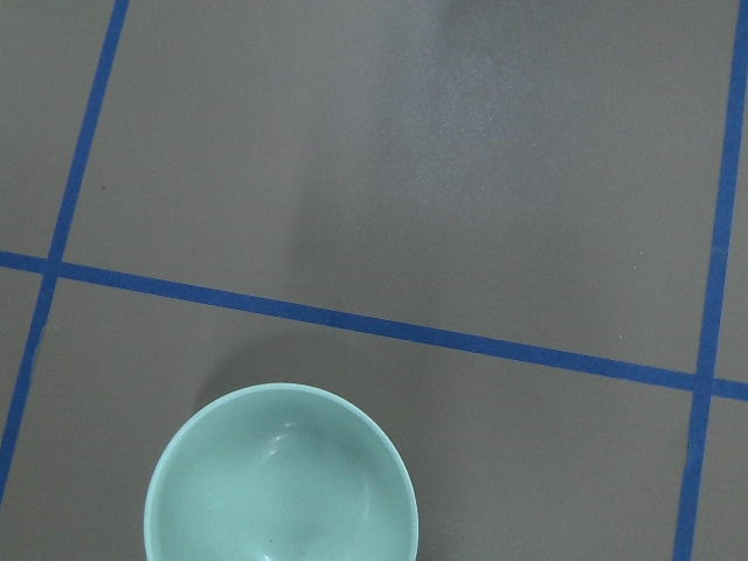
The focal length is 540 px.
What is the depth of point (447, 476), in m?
0.310
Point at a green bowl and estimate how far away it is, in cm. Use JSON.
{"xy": [278, 472], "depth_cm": 30.9}
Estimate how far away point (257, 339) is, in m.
0.327
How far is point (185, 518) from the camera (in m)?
0.284
